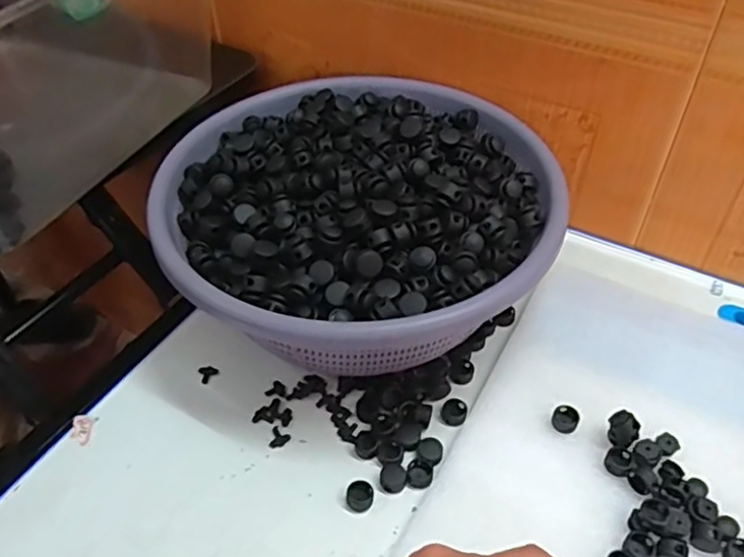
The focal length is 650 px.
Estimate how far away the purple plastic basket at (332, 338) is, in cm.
50.5
